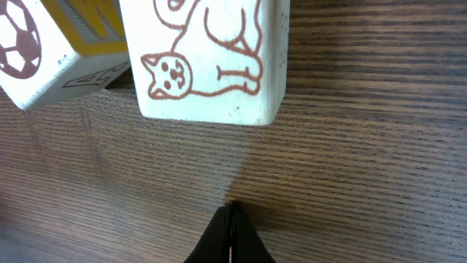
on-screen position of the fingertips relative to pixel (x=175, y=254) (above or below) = above
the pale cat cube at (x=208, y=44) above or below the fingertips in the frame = above
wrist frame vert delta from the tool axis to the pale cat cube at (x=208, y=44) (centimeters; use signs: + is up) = 6.7
